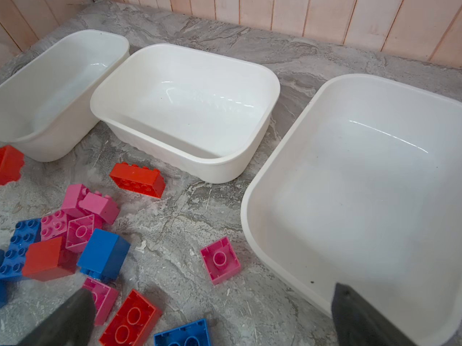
Question: If you number the objects in this photo along a horizontal line so that the pink square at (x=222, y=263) gets a larger number than the pink brick at (x=80, y=227), do you start counting from the left or right? Return JSON.
Answer: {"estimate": "left"}

Question: Which piece, right or left, would the pink square land in if the picture were sliced top to bottom at a point between the pink square and the pink brick at (x=80, y=227)? Return JSON.
Answer: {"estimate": "right"}

